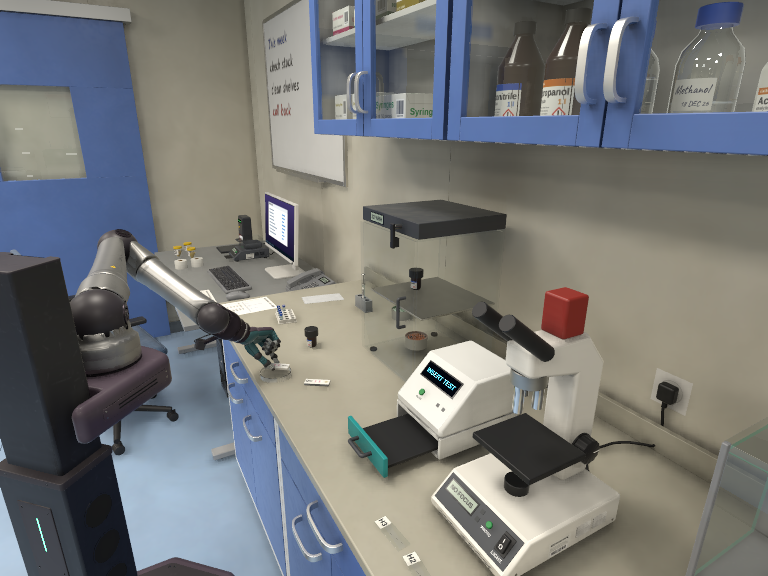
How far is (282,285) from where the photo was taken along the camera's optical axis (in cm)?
252.1

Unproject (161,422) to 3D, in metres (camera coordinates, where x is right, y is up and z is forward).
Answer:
(-1.209, -0.731, 2.595)

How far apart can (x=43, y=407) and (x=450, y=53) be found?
41.17 inches

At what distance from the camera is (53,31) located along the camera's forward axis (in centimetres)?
281.8

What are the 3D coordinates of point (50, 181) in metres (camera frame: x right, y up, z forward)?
(-2.106, 0.672, 3.016)

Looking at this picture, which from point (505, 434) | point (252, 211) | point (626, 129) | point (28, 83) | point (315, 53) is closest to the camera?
point (626, 129)

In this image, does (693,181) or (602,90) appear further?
(693,181)

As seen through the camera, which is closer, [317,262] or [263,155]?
[317,262]

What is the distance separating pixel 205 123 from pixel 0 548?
269.2 centimetres

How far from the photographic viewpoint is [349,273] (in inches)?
96.27

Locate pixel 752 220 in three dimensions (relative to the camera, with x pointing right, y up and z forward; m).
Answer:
(0.657, 0.120, 0.851)

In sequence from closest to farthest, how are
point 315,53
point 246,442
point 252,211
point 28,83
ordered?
1. point 315,53
2. point 246,442
3. point 28,83
4. point 252,211

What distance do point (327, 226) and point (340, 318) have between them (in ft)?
3.121

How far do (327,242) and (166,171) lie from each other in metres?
1.535

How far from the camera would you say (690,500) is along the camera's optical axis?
3.025ft

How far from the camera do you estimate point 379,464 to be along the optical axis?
967 millimetres

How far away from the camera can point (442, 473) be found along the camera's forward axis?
99.1 cm

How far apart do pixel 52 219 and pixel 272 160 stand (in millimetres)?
1452

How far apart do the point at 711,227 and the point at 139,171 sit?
332.9 centimetres

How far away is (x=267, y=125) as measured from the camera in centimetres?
327.7

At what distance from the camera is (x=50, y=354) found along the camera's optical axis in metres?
0.839

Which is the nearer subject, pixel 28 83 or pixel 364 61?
pixel 364 61

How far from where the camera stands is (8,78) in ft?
9.122
